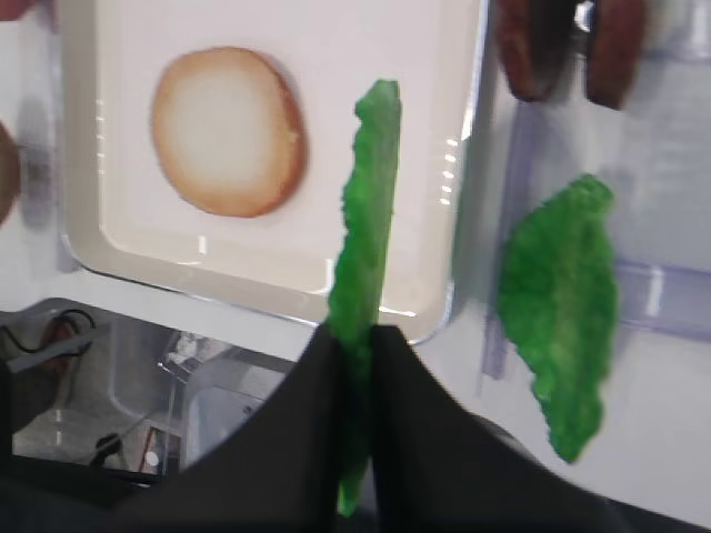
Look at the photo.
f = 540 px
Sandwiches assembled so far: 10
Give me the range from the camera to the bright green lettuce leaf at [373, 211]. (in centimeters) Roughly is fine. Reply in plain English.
Roughly 11 centimeters.
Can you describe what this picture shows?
Dark gripper fingers hold a bright green leafy piece above a pale tray with a round bun-like item on it, with another green leaf and some brown items off to the right.
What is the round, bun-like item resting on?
It is resting on the pale, shallow tray.
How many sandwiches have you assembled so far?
I have assembled 10 sandwiches so far.
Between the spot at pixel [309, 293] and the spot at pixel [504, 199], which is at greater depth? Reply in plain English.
That would be the spot at pixel [309, 293].
